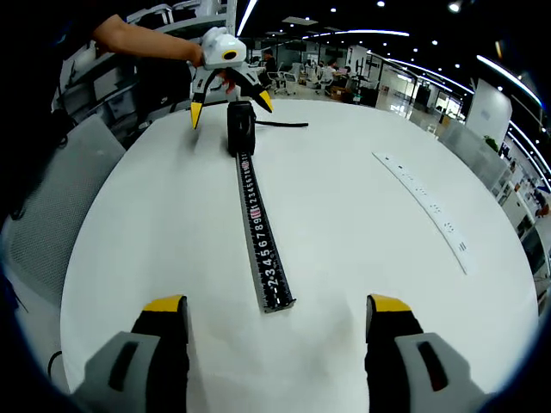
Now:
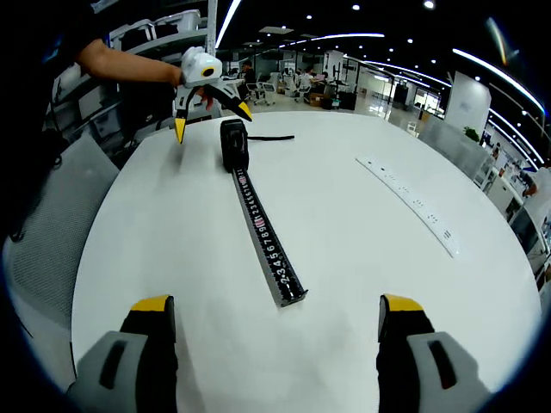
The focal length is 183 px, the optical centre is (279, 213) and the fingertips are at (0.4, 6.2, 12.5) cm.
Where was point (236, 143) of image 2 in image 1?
[241, 125]
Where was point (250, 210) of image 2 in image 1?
[248, 198]
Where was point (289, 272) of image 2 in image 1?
[279, 274]
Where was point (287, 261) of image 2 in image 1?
[279, 260]
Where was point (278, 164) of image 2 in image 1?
[287, 151]
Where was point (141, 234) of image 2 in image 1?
[138, 218]
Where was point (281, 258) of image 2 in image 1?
[272, 256]
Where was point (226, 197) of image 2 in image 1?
[228, 183]
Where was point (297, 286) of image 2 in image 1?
[285, 292]
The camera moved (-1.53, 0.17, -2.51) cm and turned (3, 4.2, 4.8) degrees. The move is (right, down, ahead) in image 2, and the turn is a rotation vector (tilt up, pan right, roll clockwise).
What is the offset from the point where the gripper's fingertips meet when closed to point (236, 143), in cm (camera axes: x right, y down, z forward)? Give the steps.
Same point in image 1: (241, 125)
Lens distortion: small
With the camera's turn undone = (241, 125) rotated by (-3, -4.2, -4.8) degrees = (221, 139)
Disparity in x = 221 - 236 = -15 px
Pixels from centre = 221 - 279 = -58 px
Depth = (focal length * move right - pixels from centre * move ahead) / disparity = (183 * (-1.53) - (-58) * (-2.51)) / (-15) = (-279.99 - 145.58) / (-15) = -425.57 / (-15) = 28.4 cm
Right of the camera ≈ -7.2 cm
Down from the camera ≈ -11.8 cm
Offset = (right, down, depth) - fingertips = (-7.2, -11.8, 28.4) - (0.4, 6.2, 12.5) = (-7.6, -18.0, 15.9) cm
If I closed now, would that point be between the fingertips? no
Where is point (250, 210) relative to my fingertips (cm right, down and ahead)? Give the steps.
Same point in image 1: (248, 198)
Lens distortion: small
With the camera's turn undone = (248, 198) rotated by (-3, -4.2, -4.8) degrees = (233, 211)
Disparity in x = 233 - 250 = -17 px
Pixels from centre = 233 - 279 = -46 px
Depth = (focal length * move right - pixels from centre * move ahead) / disparity = (183 * (-1.53) - (-46) * (-2.51)) / (-17) = (-279.99 - 115.46) / (-17) = -395.45 / (-17) = 23.3 cm
Right of the camera = (x - centre x) * depth / focal length = (250 - 279) * 23.3 / 183 = -3.7 cm
Down from the camera = (y - centre y) * depth / focal length = (210 - 213) * 23.3 / 183 = -0.4 cm
Offset = (right, down, depth) - fingertips = (-3.7, -0.4, 23.3) - (0.4, 6.2, 12.5) = (-4.1, -6.6, 10.8) cm
If I closed now, would that point be between the fingertips? no
